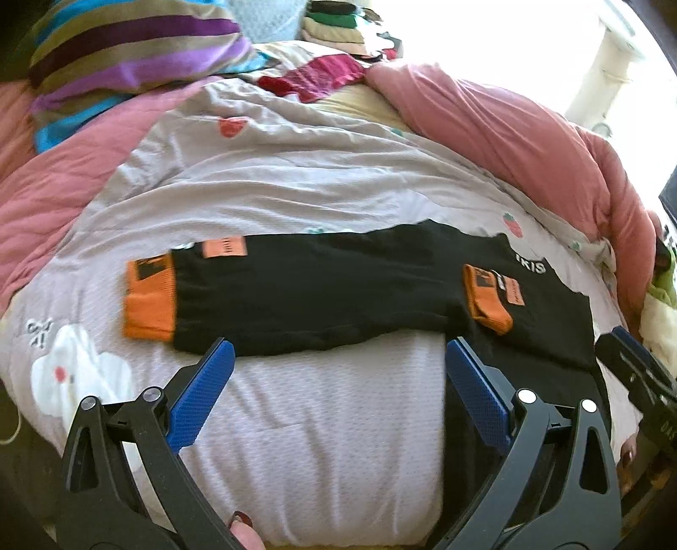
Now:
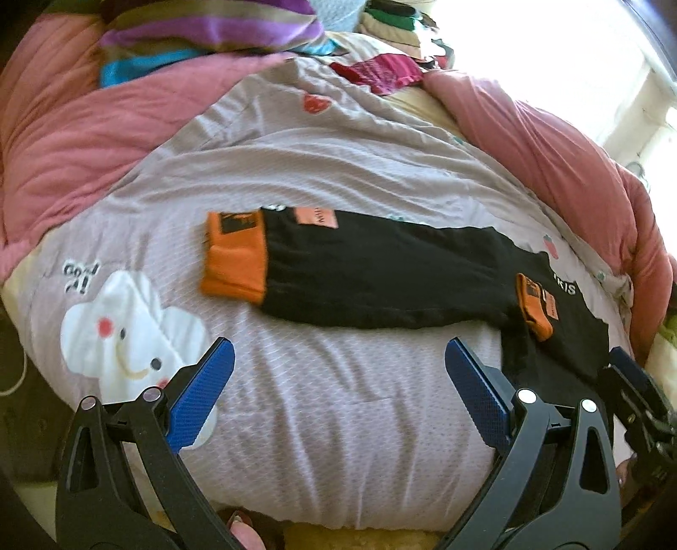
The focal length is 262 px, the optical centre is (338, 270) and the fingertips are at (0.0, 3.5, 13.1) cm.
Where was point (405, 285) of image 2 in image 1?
[315, 304]
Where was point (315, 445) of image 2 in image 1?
[226, 469]
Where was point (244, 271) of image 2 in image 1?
[155, 314]
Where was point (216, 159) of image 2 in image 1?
[136, 206]
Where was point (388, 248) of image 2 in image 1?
[300, 266]
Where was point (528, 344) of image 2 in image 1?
[481, 343]
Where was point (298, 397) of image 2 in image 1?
[206, 425]
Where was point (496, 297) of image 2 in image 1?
[432, 298]
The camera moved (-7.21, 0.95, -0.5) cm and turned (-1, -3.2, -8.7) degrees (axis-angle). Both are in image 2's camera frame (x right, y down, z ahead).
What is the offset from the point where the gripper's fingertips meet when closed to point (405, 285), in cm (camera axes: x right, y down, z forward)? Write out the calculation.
Match in image 1: (315, 304)
Lens distortion: small
With the camera's turn undone = (315, 304) rotated by (1, 3.2, 8.7) degrees = (325, 297)
Shift in x = 325 - 405 = -80 px
Pixels from centre = 325 - 338 = -13 px
Depth = (focal length × move right - pixels from centre × move ahead) / shift = (262 × (-7.21) - (-13) × (-0.5)) / (-80) = (-1889.02 - 6.5) / (-80) = -1895.52 / (-80) = 23.7 cm
Right of the camera ≈ 6.3 cm
Down from the camera ≈ 1.5 cm
From the fingertips = (right, down, depth) - fingertips = (6.3, 1.5, 23.7) - (0.0, 3.5, 13.1) = (6.3, -2.0, 10.6) cm
Is that point where the fingertips would close? no
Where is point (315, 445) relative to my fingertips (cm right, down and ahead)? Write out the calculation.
Match in image 1: (226, 469)
Lens distortion: too large to triangulate
Depth ≈ 13.6 cm
Right of the camera ≈ -1.4 cm
Down from the camera ≈ 10.9 cm
From the fingertips = (right, down, depth) - fingertips = (-1.4, 10.9, 13.6) - (0.0, 3.5, 13.1) = (-1.4, 7.4, 0.5) cm
Is that point where the fingertips would close? no
